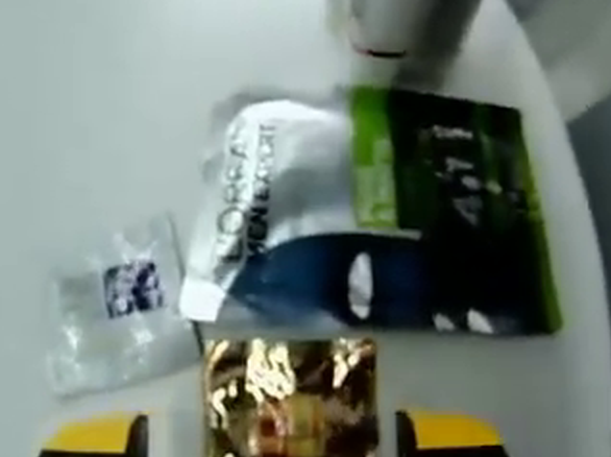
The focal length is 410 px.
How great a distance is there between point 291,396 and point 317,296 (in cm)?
3.8

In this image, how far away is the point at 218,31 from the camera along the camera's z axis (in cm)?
21.1

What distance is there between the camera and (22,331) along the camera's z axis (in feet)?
0.445

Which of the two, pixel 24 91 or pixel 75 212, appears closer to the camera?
pixel 75 212

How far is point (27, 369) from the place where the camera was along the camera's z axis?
13.0cm

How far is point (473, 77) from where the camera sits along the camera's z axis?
0.208 metres

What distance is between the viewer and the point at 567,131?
201mm

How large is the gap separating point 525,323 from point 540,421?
0.140 feet

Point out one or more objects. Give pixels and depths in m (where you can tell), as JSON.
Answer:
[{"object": "small clear sachet", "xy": [120, 304]}, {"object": "gold foil sachet", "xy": [291, 421], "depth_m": 0.131}]

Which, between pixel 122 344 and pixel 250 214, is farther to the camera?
pixel 250 214

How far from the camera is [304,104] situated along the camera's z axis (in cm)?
18.6

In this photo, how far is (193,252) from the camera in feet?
0.509

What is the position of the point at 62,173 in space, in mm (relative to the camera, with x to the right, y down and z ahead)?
(-114, -27, 167)

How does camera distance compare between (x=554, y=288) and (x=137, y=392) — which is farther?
(x=554, y=288)

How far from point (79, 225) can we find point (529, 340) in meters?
0.199

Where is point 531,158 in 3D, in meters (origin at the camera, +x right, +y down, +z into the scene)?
(0.118, -0.037, 0.188)

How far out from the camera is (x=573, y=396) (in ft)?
0.459

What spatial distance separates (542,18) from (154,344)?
34.6 centimetres
